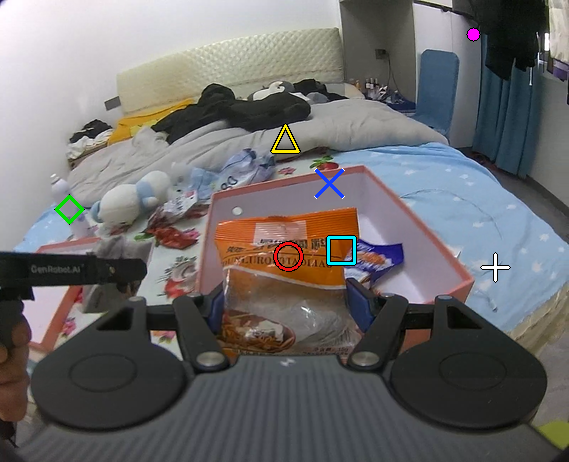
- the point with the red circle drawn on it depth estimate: 5 inches
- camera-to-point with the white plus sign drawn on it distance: 14 inches
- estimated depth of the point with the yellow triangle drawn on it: 32 inches
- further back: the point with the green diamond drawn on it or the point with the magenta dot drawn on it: the point with the magenta dot drawn on it
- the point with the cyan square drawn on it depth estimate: 6 inches
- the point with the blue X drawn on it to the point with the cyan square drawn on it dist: 15 inches
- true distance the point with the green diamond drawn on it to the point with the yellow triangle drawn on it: 27 inches
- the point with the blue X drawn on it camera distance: 20 inches
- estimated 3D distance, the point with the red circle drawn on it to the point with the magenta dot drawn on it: 94 inches
